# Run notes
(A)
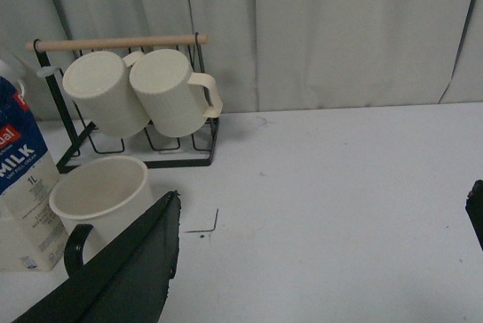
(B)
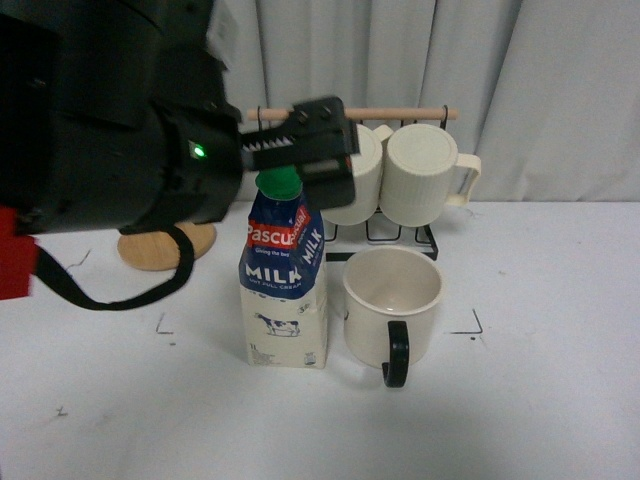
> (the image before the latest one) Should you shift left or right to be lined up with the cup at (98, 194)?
For the cup at (98, 194), it's left.
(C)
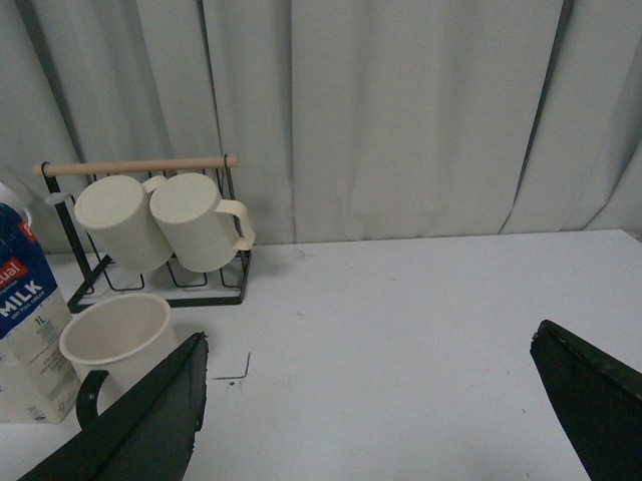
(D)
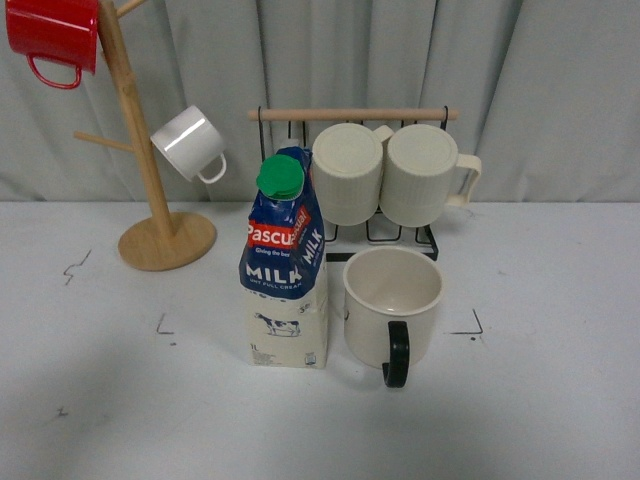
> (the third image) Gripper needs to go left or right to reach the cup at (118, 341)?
Should be left.
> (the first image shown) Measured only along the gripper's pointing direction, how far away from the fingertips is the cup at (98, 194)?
232 mm.
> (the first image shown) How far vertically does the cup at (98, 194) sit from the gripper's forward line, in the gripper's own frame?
Nudge it 218 mm down.
